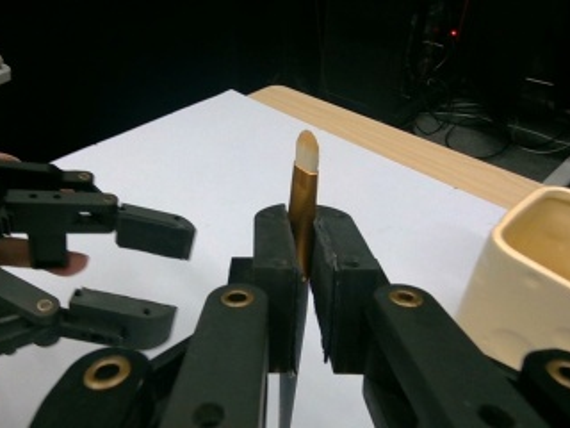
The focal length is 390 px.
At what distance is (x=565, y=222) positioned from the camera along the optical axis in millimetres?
255

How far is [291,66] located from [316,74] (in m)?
0.11

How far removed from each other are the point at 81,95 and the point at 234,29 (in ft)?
2.12

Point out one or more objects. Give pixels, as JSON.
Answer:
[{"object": "pen", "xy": [301, 191]}]

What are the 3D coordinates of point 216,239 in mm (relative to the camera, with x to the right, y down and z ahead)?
(-68, 26, 381)

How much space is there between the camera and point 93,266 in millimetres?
357

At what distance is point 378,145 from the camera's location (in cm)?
53.8

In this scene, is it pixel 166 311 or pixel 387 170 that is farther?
pixel 387 170

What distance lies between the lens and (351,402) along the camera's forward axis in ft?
0.85

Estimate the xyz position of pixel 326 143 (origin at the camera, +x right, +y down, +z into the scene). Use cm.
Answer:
(5.4, -9.3, 51.2)

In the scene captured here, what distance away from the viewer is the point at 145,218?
0.614ft

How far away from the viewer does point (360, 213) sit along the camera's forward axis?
1.327 feet

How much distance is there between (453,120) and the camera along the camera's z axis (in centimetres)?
182.2

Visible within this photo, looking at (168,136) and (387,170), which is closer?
(387,170)

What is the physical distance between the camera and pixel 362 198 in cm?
42.1

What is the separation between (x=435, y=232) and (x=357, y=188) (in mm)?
99

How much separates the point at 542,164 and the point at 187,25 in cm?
142.5
